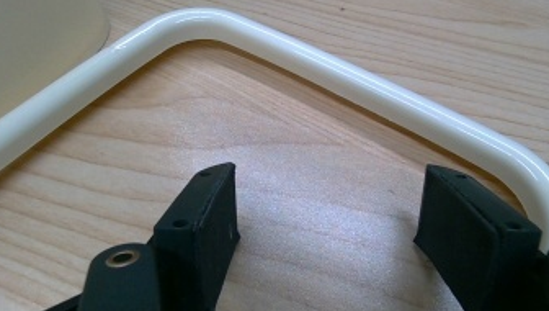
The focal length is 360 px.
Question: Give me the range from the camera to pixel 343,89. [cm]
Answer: Approx. 12.7 centimetres

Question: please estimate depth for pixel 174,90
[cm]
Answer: Approx. 14.1 centimetres

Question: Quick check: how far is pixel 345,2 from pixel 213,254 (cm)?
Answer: Approx. 13.9 centimetres

